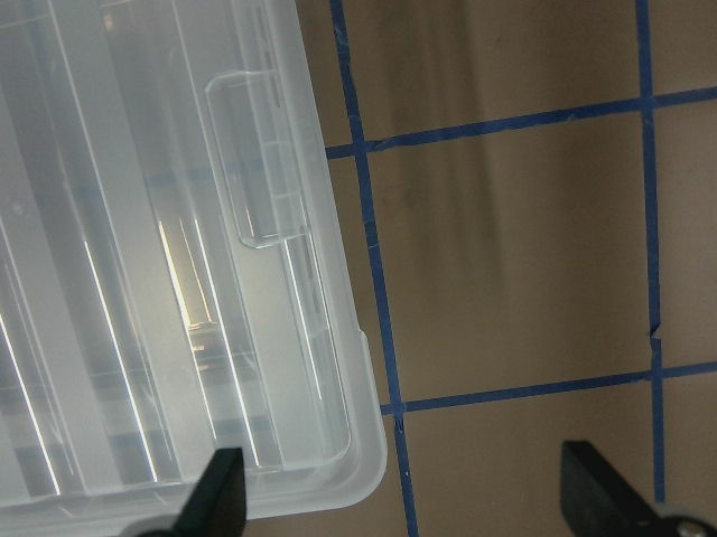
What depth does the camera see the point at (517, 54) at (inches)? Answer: 16.3 in
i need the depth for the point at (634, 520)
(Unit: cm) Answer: 10.9 cm
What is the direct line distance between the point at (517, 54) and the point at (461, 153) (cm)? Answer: 8.8 cm
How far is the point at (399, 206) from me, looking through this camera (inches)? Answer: 17.4 in
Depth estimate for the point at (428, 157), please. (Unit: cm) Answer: 43.3 cm
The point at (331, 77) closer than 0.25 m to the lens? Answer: No
